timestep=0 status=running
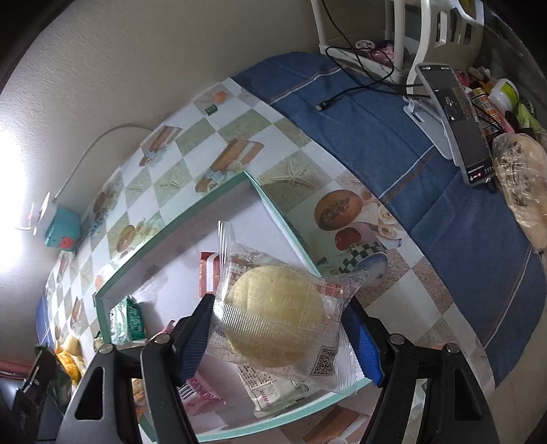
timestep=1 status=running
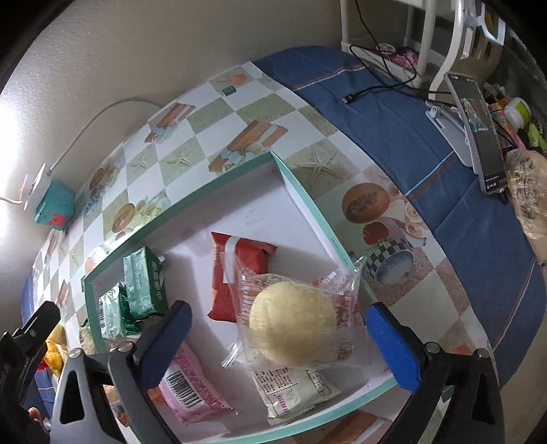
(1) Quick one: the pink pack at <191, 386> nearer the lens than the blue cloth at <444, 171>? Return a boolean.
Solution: true
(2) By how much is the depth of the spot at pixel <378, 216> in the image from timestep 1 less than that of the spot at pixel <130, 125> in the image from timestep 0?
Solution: 11.3 centimetres
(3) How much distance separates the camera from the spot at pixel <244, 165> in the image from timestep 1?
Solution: 18.7 centimetres
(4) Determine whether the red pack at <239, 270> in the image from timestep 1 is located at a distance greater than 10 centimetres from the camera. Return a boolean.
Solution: true
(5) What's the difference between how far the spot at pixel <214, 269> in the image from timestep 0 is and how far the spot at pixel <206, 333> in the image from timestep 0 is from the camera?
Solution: 9.1 centimetres
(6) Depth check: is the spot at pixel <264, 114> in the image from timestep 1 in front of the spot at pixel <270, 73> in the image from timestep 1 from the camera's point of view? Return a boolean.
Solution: true
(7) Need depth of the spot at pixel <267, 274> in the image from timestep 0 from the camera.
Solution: 9.8 centimetres
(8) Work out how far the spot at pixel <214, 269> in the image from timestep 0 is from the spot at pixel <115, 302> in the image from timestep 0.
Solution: 19.9 centimetres
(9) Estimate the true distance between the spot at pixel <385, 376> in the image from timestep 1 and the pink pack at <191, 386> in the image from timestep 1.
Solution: 15.8 centimetres
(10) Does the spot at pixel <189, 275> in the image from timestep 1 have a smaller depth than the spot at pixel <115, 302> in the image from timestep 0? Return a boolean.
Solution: true
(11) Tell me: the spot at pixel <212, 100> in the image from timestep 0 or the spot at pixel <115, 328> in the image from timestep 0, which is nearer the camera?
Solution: the spot at pixel <115, 328> in the image from timestep 0
